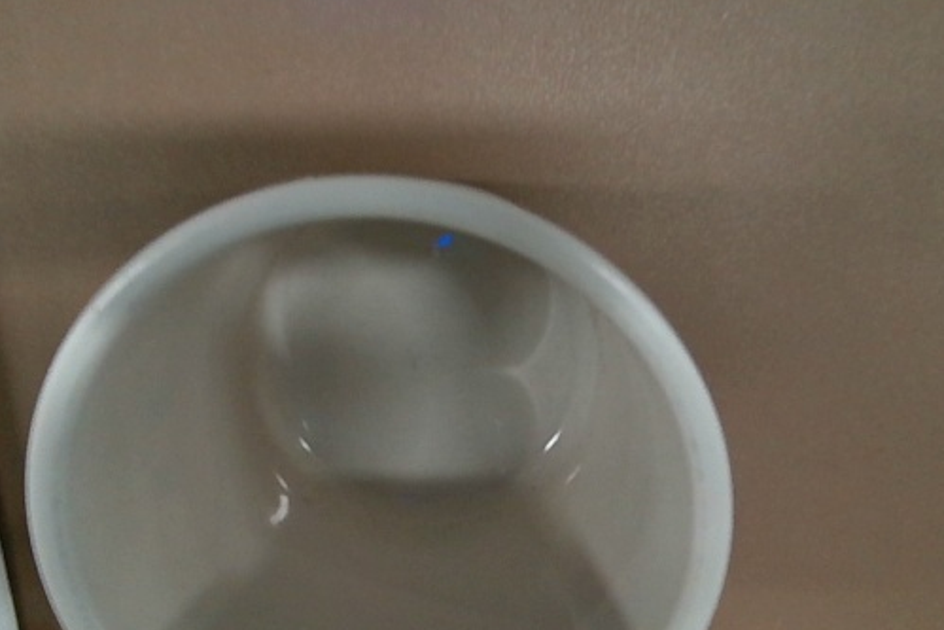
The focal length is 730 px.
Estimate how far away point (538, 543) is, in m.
0.17
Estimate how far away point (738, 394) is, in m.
0.18
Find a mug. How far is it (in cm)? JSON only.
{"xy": [375, 494], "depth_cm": 18.7}
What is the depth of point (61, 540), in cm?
10.6
